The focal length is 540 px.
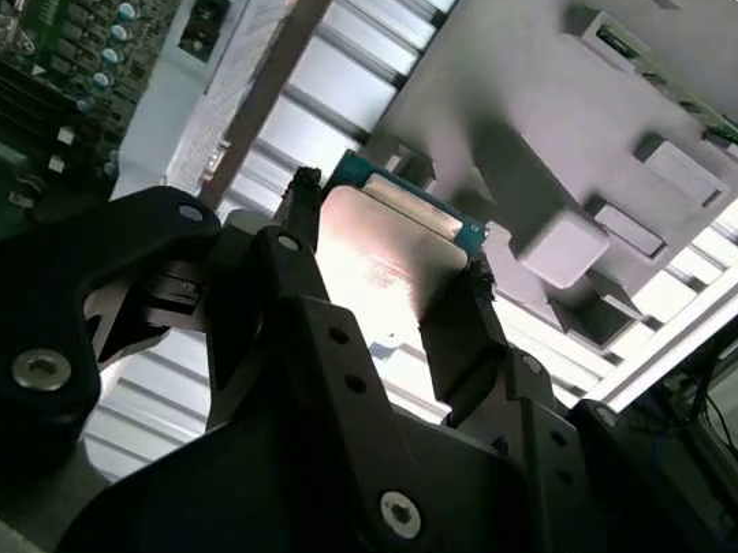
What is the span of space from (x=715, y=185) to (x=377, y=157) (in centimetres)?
20.7

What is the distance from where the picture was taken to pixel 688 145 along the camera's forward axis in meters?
0.339

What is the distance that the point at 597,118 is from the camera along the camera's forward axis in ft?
1.088

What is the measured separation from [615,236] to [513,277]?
0.230 ft

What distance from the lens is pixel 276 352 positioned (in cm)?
8.8

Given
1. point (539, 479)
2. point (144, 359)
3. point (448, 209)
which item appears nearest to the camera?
point (539, 479)

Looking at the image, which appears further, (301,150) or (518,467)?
(301,150)

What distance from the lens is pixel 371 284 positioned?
0.149 meters

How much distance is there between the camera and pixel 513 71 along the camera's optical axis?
1.047 feet

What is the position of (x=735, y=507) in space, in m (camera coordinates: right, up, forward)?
(0.723, -0.456, 1.085)

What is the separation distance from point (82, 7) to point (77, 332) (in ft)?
0.936

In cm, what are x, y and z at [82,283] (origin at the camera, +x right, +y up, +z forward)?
(-4.2, -0.1, 7.7)

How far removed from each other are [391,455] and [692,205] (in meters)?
0.361

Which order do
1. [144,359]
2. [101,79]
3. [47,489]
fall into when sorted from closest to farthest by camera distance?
[47,489], [101,79], [144,359]

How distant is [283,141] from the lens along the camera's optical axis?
1.131 ft

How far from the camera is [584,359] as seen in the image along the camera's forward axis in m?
0.430

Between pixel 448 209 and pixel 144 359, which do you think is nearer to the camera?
pixel 448 209

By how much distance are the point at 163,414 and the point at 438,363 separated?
1.263 feet

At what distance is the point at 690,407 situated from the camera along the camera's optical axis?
1.188 metres

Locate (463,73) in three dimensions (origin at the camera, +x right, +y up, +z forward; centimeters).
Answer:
(5.5, 11.8, 32.0)

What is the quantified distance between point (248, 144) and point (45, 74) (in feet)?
0.395

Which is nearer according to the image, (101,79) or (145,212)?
(145,212)

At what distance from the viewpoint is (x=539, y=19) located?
1.003ft
